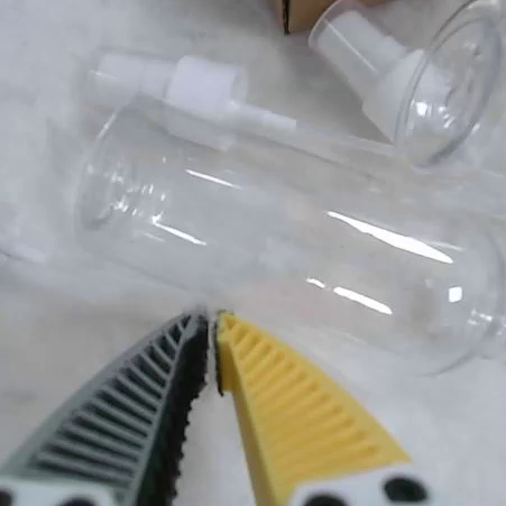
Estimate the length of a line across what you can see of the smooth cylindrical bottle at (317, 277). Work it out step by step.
Actual span ≈ 3.9 cm
Edges: (303, 319), (343, 200)
Span in pixels = √((343 − 303)² + (319 − 200)²) = 126 px
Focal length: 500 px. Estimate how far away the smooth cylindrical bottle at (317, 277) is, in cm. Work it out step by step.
Distance from the camera = focal length × actual span ÷ span in pixels = 500 × 3.9 ÷ 126 = 15.5 cm
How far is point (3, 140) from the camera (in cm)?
16.5
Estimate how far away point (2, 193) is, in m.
0.161
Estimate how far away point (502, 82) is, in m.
0.158
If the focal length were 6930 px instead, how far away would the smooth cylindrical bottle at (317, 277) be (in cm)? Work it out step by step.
Distance from the camera = focal length × actual span ÷ span in pixels = 6930 × 3.9 ÷ 126 = 214.5 cm
